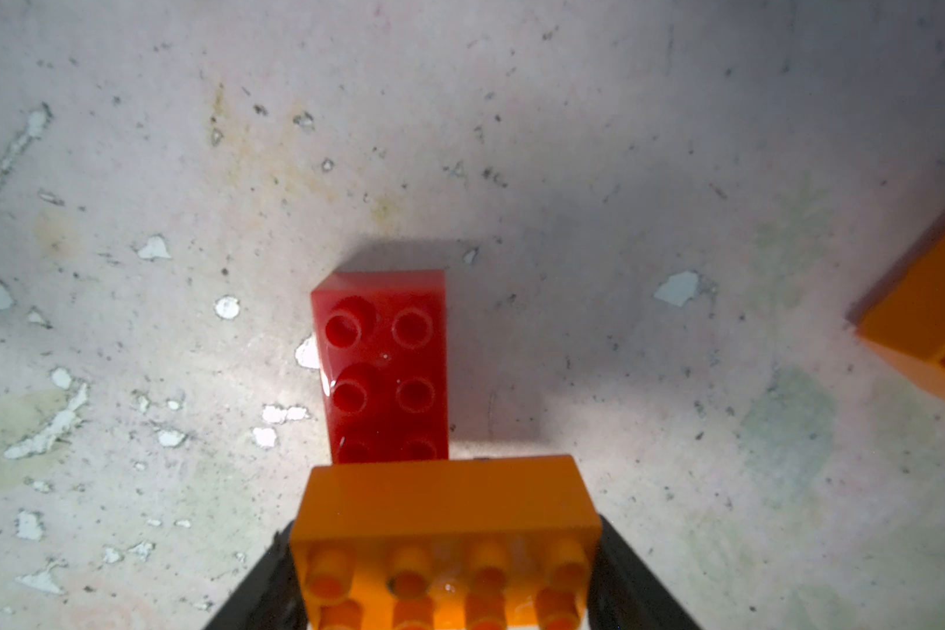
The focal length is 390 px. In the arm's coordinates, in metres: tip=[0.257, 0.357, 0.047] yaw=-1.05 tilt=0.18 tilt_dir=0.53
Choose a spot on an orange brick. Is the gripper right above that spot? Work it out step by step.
Orange brick: pixel (444, 516)
Where the gripper would land: (438, 530)
Error right in the picture ≈ 0.002 m
Error up in the picture ≈ 0.015 m
Picture right, in the arm's axes = (cos(yaw), sin(yaw)) = (cos(-1.05), sin(-1.05)) = (0.498, -0.867)
Picture up, in the arm's axes = (-sin(yaw), cos(yaw)) = (0.867, 0.498)
Move = error right × picture right + error up × picture up = 0.002 × (0.498, -0.867) + 0.015 × (0.867, 0.498) = (0.014, 0.006) m
Goal = tip + move = (0.257, 0.357) + (0.014, 0.006) = (0.271, 0.363) m
Length of the move = √(0.014² + 0.006²) = 0.015 m
Lined up (within 0.02 m)? 0.015 < 0.02, so yes
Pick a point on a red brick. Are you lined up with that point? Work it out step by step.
Red brick: pixel (383, 363)
Where the gripper would land: (438, 530)
Error right in the picture ≈ -0.014 m
Error up in the picture ≈ 0.037 m
Picture right, in the arm's axes = (cos(yaw), sin(yaw)) = (cos(-1.05), sin(-1.05)) = (0.498, -0.867)
Picture up, in the arm's axes = (-sin(yaw), cos(yaw)) = (0.867, 0.498)
Move = error right × picture right + error up × picture up = -0.014 × (0.498, -0.867) + 0.037 × (0.867, 0.498) = (0.025, 0.031) m
Goal = tip + move = (0.257, 0.357) + (0.025, 0.031) = (0.282, 0.388) m
Length of the move = √(0.025² + 0.031²) = 0.040 m
Lined up (within 0.02 m)? 0.040 ≥ 0.02, so no
